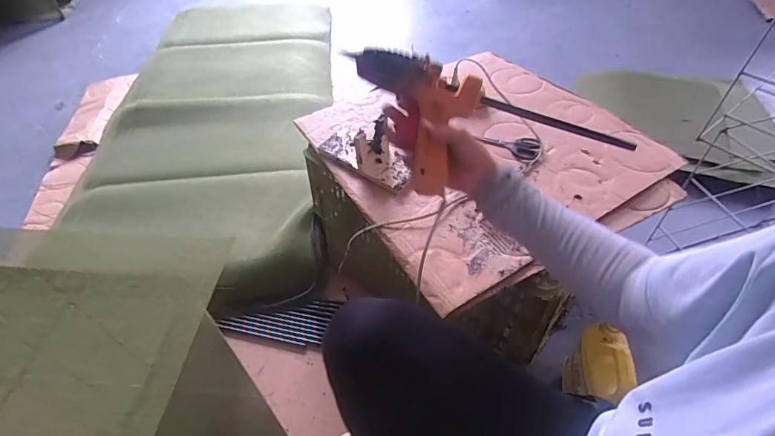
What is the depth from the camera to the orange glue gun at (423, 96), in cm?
53.6
